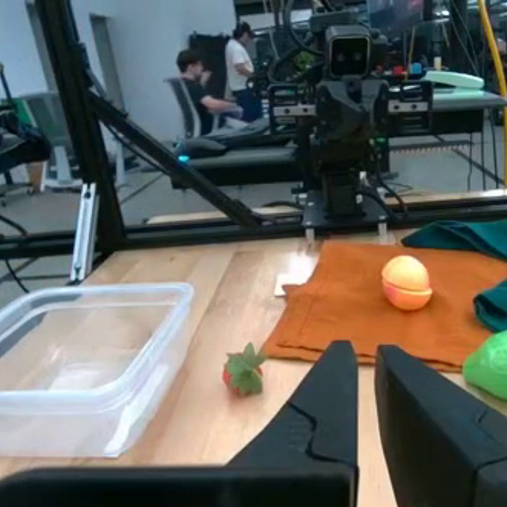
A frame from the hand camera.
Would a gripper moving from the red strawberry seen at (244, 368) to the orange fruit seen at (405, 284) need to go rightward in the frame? Yes.
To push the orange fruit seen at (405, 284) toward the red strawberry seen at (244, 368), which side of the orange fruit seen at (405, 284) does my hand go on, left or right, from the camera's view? Right.
